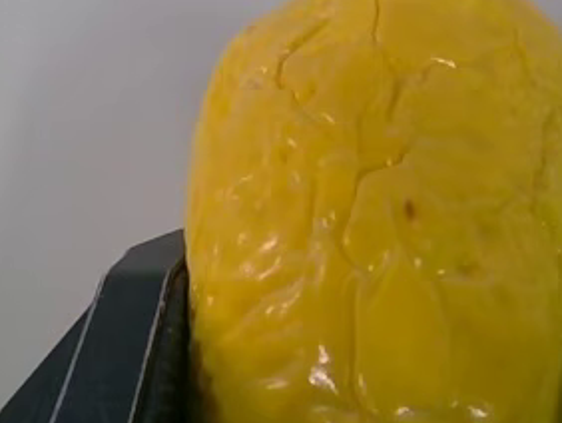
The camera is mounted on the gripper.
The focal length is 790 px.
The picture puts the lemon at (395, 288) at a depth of 6.5 centimeters.
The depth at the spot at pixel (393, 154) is 7.1 centimeters.
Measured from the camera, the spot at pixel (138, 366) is 6.5 centimeters away.
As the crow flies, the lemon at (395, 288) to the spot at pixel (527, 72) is 3.0 centimeters.
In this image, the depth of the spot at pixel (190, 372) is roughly 7.3 centimeters.
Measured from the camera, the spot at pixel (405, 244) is 6.6 centimeters away.
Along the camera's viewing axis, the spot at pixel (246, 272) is 7.1 centimeters out.
